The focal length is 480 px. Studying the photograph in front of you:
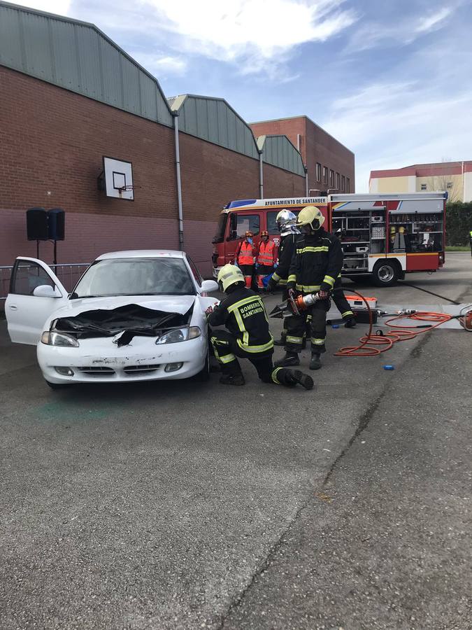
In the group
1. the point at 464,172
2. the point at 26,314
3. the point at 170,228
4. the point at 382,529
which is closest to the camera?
the point at 382,529

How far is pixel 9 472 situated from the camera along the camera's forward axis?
3455mm

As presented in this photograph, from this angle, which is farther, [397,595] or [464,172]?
[464,172]

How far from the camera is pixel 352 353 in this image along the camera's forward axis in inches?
259

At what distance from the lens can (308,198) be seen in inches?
577

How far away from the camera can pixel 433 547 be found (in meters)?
2.46

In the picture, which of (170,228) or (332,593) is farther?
(170,228)

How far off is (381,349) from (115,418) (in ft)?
13.0

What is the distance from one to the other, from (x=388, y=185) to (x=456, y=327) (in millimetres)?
59651

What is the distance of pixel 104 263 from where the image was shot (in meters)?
6.52

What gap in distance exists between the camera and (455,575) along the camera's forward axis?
225cm

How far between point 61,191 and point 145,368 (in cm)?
965

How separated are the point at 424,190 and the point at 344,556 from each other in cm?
6602

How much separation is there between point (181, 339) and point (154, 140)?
13.4m

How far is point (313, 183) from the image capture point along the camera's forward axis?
34062 millimetres

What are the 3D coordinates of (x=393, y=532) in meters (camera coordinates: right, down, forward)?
(0.85, 1.18, 2.59)

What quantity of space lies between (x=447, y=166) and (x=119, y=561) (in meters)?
69.2

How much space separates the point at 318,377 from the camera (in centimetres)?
558

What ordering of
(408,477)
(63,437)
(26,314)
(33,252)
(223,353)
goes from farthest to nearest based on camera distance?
1. (33,252)
2. (26,314)
3. (223,353)
4. (63,437)
5. (408,477)

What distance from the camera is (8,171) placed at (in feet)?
37.1

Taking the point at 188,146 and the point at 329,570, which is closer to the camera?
the point at 329,570

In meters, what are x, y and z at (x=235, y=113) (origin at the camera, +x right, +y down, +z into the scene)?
(-0.03, -9.11, 21.67)

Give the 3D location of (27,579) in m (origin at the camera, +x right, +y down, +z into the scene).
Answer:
(-1.01, 1.28, 2.31)
